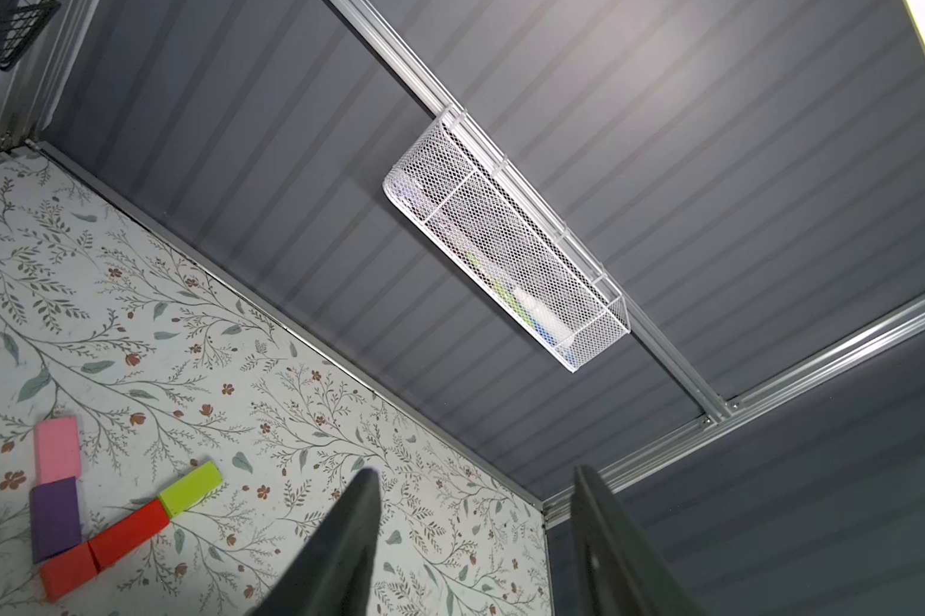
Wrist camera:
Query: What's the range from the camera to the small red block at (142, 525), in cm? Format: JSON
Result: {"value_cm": 41}
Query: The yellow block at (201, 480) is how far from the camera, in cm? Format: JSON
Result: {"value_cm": 47}
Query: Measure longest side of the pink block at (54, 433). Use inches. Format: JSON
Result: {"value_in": 2}
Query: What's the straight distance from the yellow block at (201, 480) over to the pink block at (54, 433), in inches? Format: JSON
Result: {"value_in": 6}
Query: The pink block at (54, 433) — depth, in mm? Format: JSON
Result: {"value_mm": 401}
